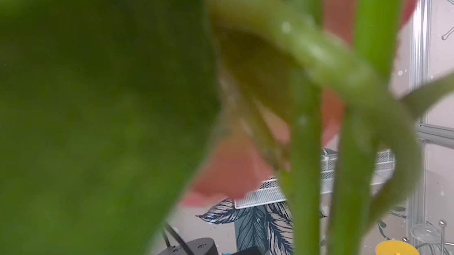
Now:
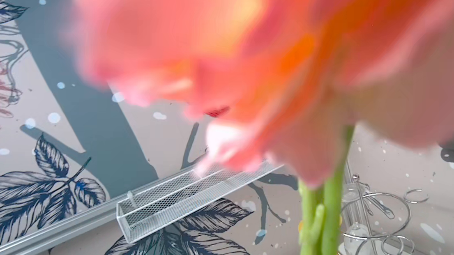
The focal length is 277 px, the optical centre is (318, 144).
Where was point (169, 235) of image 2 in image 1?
[257, 211]
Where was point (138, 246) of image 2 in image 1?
[234, 212]
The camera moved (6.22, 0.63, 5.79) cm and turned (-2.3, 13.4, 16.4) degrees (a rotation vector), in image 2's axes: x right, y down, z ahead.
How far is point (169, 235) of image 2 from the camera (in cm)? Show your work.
Same point in image 1: (257, 211)
Lens distortion: small, but non-square pixels can throw off triangulation
Depth: about 61.7 cm
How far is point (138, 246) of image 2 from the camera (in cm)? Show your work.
Same point in image 1: (234, 212)
Lens distortion: small, but non-square pixels can throw off triangulation
Depth: about 58.2 cm
